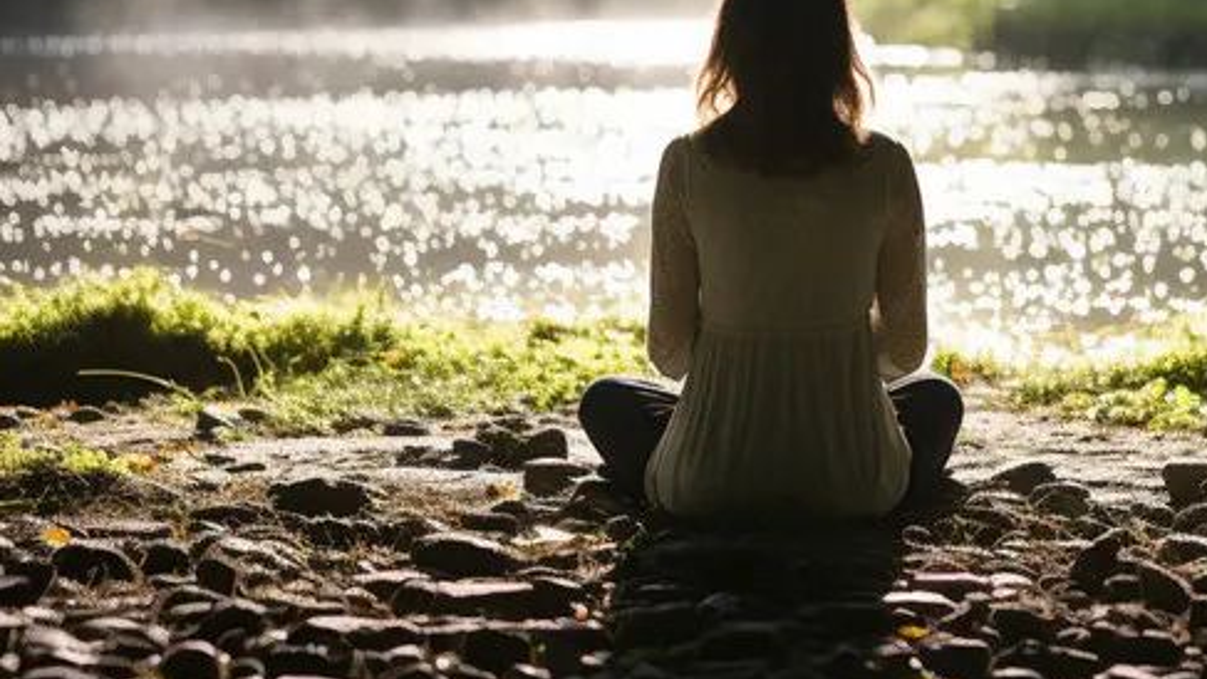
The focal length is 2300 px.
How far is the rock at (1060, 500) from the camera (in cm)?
548.8
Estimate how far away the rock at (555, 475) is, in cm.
574.6
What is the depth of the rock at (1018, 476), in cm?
573.4
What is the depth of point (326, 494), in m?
5.301
